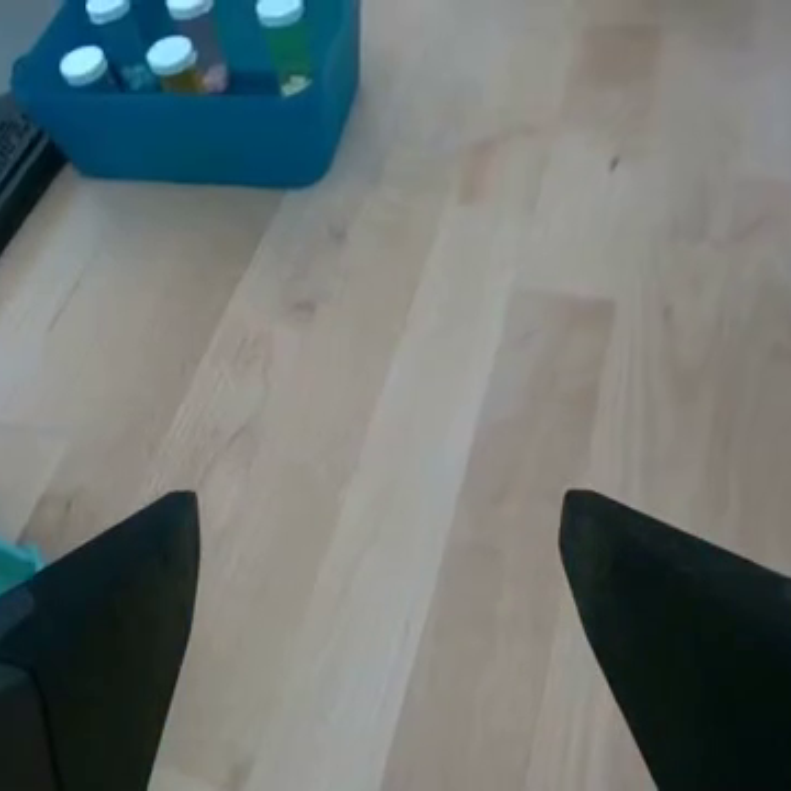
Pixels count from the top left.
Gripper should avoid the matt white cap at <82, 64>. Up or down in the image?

down

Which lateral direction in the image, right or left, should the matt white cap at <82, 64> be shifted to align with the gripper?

right

